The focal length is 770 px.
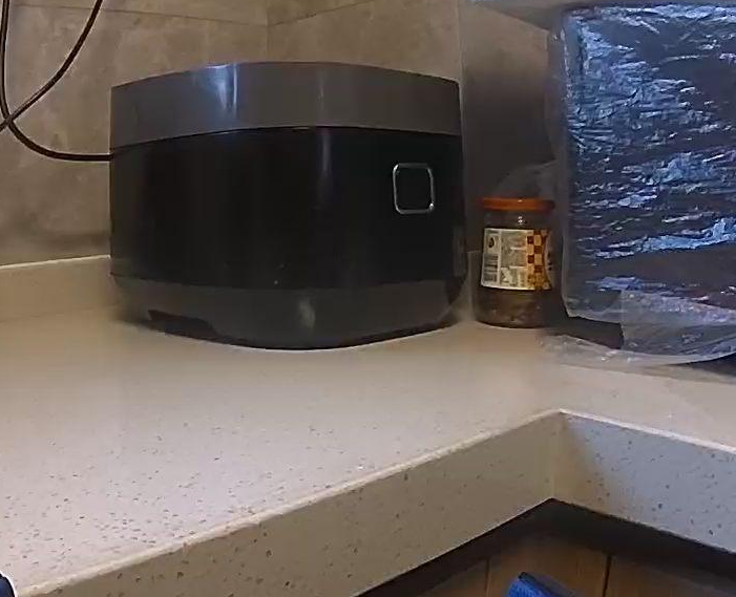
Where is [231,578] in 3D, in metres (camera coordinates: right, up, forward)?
(-0.049, -0.103, 0.275)

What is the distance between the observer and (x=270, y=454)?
36.1 cm

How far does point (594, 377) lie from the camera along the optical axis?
510mm

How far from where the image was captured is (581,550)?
0.442 m

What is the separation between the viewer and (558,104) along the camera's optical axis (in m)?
0.598

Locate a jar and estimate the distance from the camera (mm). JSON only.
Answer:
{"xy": [513, 259], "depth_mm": 692}

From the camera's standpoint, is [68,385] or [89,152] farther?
[89,152]

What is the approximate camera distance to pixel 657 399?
45.8 cm

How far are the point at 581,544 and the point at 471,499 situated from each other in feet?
0.357

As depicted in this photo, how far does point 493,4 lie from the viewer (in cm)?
58.2

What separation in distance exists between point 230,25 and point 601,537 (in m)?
0.769

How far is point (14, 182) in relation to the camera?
77.0cm

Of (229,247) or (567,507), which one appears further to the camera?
(229,247)

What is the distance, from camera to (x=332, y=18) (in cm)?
91.5

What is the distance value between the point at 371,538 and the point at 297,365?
0.231 meters

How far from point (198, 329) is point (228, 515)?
1.291 feet

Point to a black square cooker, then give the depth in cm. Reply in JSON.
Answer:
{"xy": [287, 200], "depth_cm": 58.5}

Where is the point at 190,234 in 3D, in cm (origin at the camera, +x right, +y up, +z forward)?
(-14.1, 5.3, 62.6)
